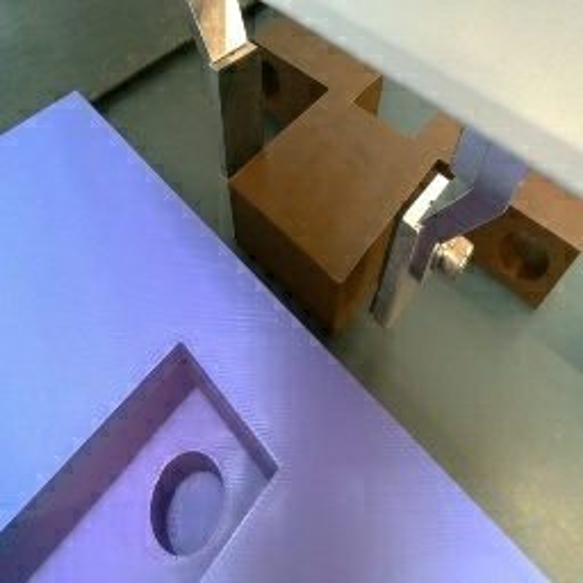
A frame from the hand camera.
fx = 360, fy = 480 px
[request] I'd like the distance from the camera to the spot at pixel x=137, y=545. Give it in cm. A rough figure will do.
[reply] ~9 centimetres
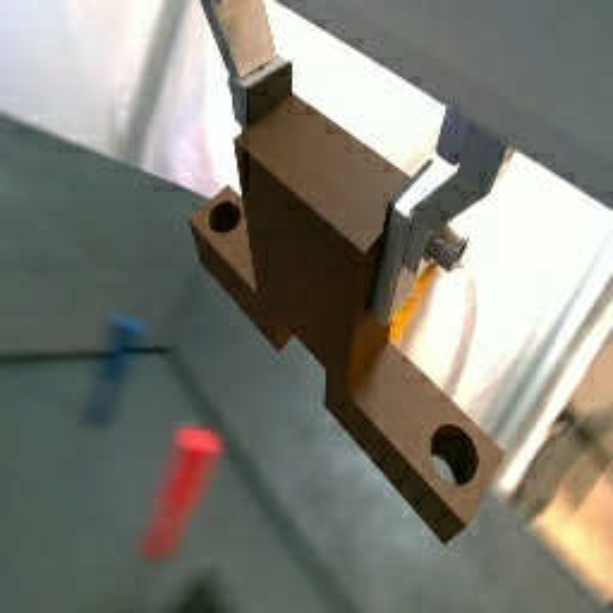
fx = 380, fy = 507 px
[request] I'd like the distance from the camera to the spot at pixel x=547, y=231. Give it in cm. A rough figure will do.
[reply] ~49 centimetres
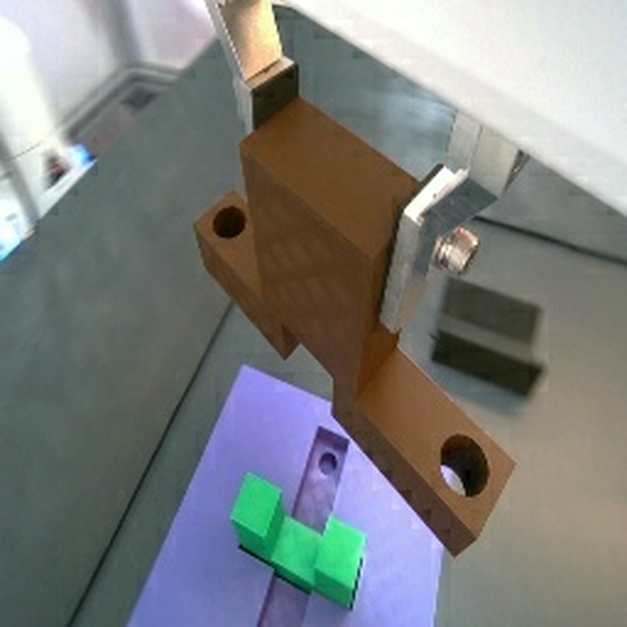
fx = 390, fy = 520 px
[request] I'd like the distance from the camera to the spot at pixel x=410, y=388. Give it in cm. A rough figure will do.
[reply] ~19 centimetres
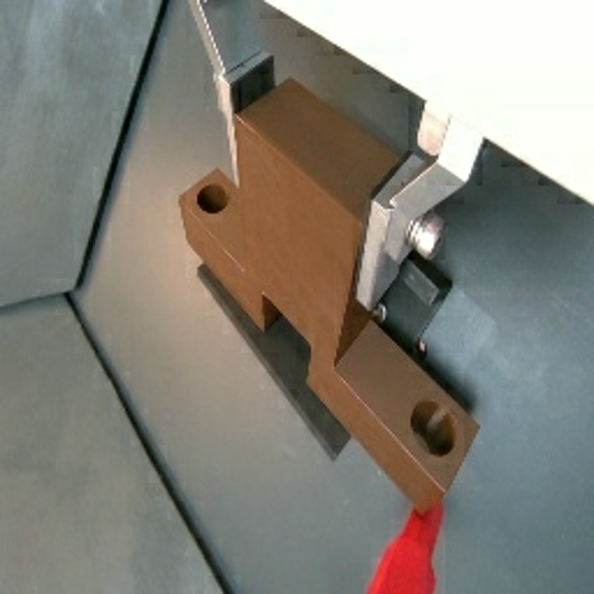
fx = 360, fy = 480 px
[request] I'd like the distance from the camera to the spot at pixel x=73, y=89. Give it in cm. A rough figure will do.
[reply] ~29 centimetres
